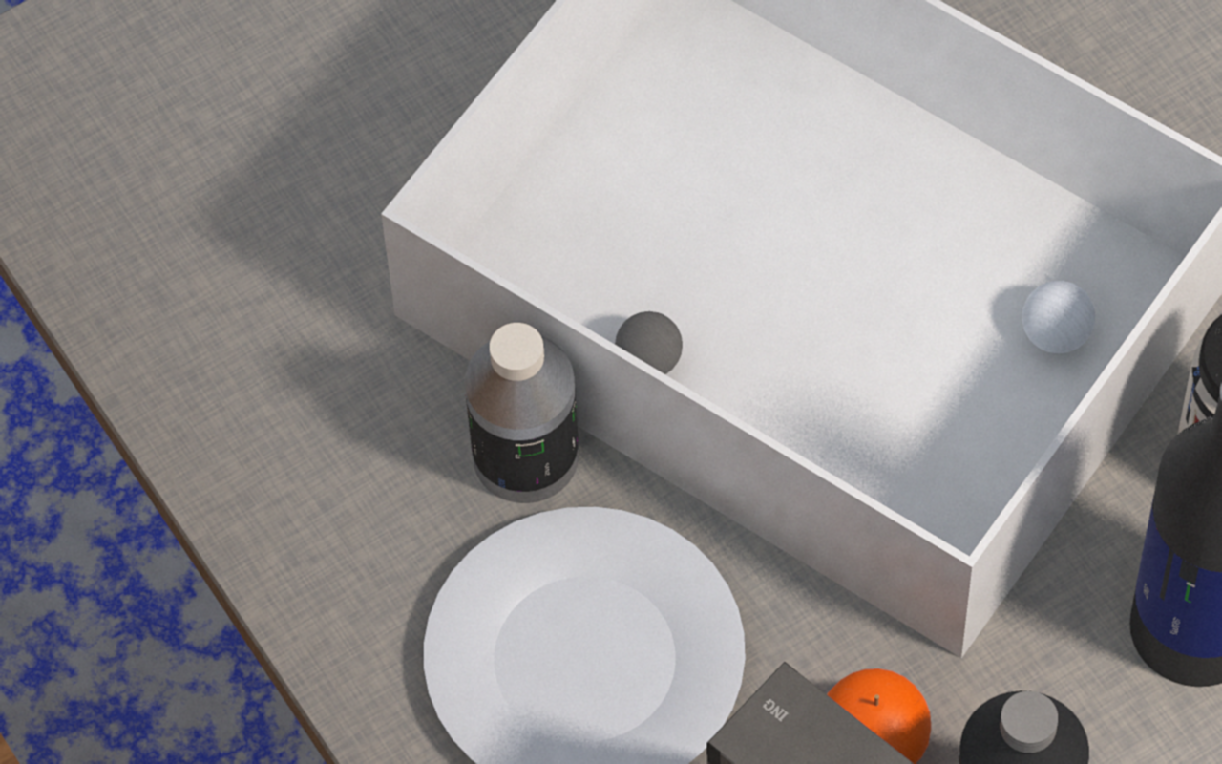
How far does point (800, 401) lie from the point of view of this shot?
257 cm
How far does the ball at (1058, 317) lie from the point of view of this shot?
255 cm
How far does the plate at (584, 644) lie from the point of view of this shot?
250 cm
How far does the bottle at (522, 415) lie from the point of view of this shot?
246 cm
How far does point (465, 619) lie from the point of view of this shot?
250 cm
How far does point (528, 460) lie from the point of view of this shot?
250 cm
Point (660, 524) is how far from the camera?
252 cm
